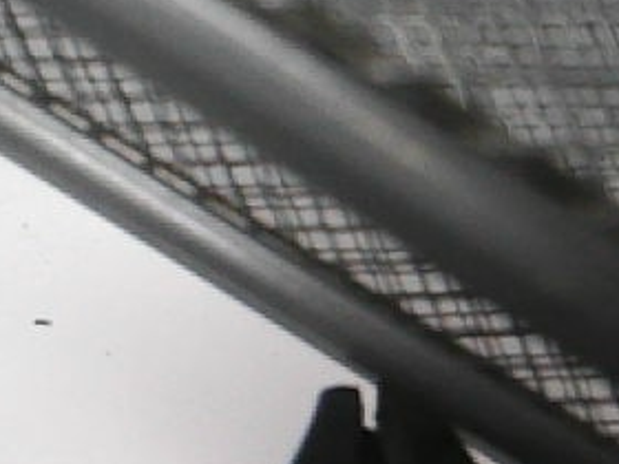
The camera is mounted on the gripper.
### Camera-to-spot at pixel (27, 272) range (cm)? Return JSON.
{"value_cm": 20.3}

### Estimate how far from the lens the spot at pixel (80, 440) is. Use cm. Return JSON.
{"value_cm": 20.3}

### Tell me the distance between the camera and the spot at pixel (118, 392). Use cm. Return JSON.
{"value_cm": 20.3}

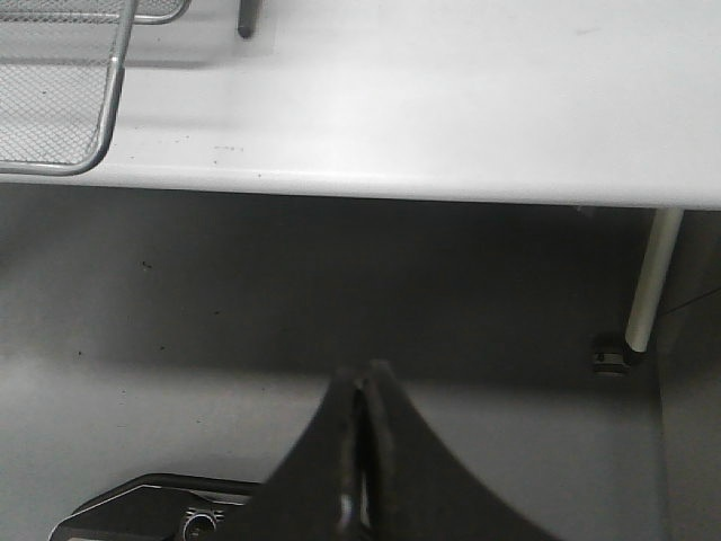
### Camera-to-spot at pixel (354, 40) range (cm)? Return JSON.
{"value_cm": 39.7}

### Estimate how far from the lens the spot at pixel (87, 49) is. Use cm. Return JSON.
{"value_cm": 40.8}

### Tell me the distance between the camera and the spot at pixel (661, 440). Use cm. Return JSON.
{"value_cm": 97.4}

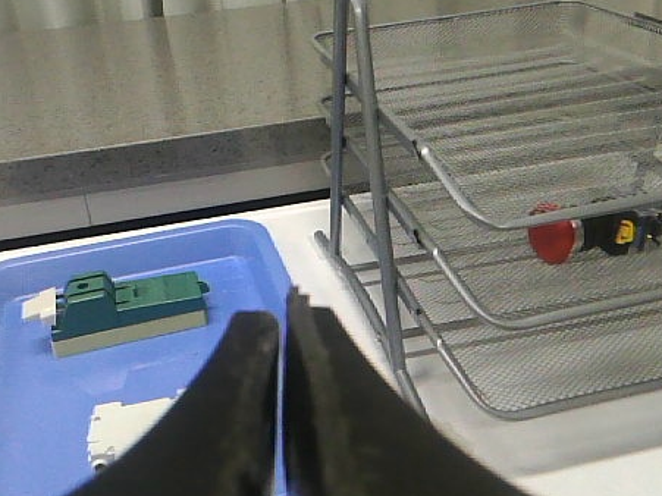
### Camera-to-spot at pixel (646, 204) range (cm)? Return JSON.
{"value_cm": 39.7}

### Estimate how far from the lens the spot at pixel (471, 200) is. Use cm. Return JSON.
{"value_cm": 40.1}

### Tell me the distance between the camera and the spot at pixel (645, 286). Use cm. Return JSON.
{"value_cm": 57.3}

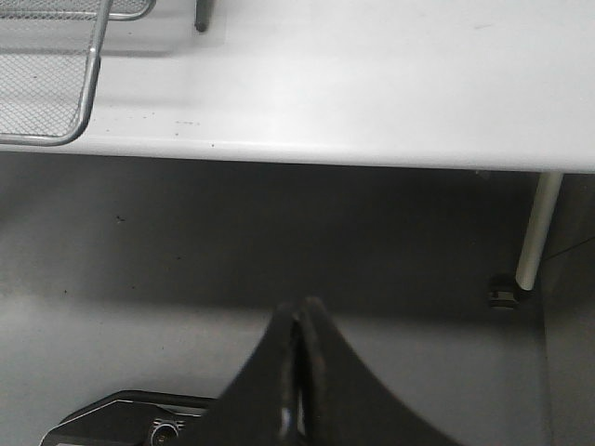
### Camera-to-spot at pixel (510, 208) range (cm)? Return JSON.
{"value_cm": 107.7}

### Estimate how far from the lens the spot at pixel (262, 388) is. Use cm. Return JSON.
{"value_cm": 7.5}

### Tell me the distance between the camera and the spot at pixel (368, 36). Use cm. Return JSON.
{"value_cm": 38.9}

